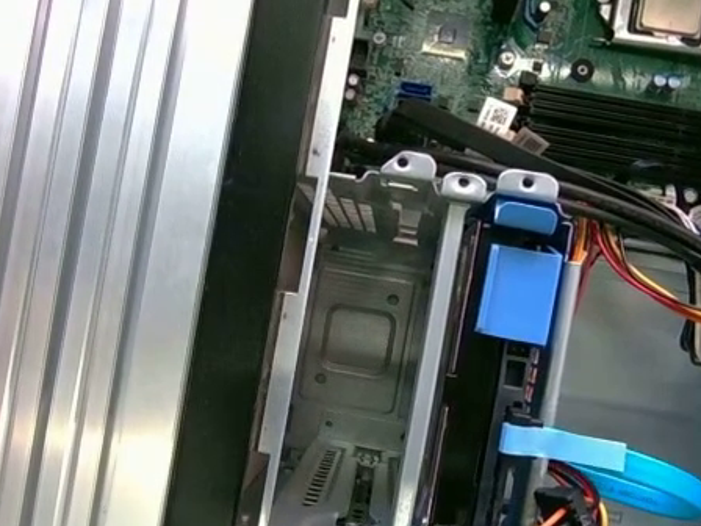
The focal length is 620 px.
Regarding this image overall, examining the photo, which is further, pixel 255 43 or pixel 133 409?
pixel 133 409

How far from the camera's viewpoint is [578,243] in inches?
10.13

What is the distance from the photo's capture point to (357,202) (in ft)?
0.73

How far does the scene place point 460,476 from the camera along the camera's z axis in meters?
0.18

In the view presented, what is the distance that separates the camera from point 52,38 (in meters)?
0.35

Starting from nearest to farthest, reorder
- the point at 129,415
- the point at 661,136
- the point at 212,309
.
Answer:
the point at 212,309 < the point at 661,136 < the point at 129,415

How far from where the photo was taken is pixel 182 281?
1.127 feet

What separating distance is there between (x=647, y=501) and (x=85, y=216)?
0.31 metres

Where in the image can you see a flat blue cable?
(637, 473)

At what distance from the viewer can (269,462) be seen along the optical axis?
0.17m

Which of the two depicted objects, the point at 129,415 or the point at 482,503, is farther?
the point at 129,415

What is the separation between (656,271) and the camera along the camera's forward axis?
1.061 feet

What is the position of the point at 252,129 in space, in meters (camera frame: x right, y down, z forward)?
(-0.026, -0.035, 0.166)

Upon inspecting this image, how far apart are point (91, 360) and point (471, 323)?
24.6cm

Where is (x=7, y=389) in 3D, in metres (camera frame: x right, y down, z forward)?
(-0.192, 0.071, 0.346)

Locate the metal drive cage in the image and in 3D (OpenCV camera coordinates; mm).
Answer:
(355, 332), at (3, 38, 332)

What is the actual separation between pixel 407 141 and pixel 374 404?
0.14 m

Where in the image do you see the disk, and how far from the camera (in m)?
(512, 299), 0.174 m

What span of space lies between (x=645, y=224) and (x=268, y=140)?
167 mm

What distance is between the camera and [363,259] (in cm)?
33.4
